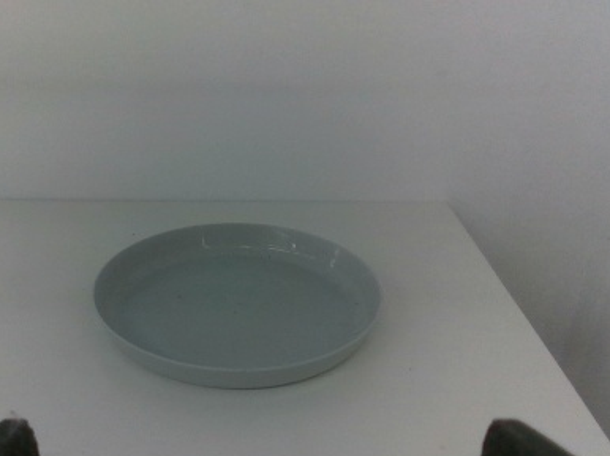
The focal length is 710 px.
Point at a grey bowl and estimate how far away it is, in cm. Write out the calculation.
Position in the image: (237, 302)
Opposite edges: (97, 306), (378, 306)
Apparent span = 378 - 97 = 281 px
Physical span: about 18.0 cm
Depth = focal length * physical span / apparent span = 710 * 18.0 / 281 = 45.5 cm
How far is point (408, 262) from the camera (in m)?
0.552
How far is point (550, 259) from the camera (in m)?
0.689
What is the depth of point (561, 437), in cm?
38.3
